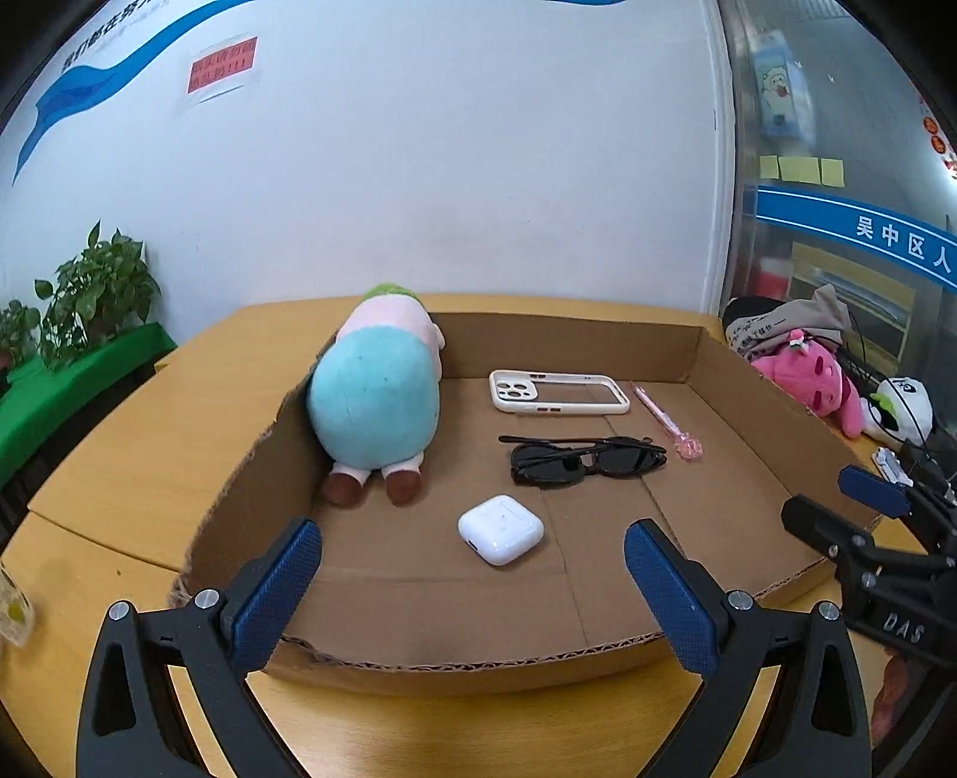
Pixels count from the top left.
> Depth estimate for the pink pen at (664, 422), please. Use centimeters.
34.0 centimeters.
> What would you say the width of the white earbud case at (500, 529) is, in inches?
1.6 inches.
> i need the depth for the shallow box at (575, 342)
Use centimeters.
40.7 centimeters.
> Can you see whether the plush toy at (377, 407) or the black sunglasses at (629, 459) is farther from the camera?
The black sunglasses.
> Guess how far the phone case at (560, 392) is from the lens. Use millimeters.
397 millimeters.
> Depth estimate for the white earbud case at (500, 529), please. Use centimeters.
20.3 centimeters.
